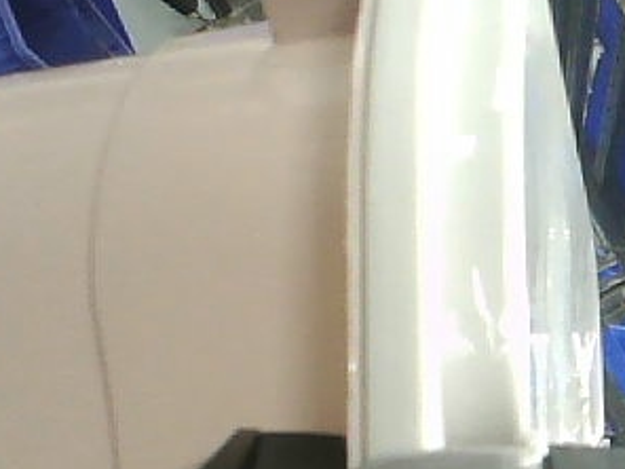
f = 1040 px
- Is pixel (x=414, y=129) less than 2 inches out from the lens? Format: JSON
- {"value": false}
- I'm trying to figure out how much farther back pixel (x=60, y=184) is than pixel (x=505, y=305). Any idea (inches)? Format: JSON
- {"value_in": 1.0}
- For this image, is the camera closer to pixel (x=526, y=391) or not, when compared with pixel (x=102, y=113)? Format: JSON
- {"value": true}
- What distance separates pixel (x=471, y=113) from the camera (inches)? Format: JSON
- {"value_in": 4.1}
- Range to pixel (x=20, y=330) (inches)? Format: JSON
- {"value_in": 4.8}
- If I drew a straight line from pixel (x=20, y=330) to pixel (x=505, y=305), how long would it be (inches)? Format: JSON
- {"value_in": 2.2}
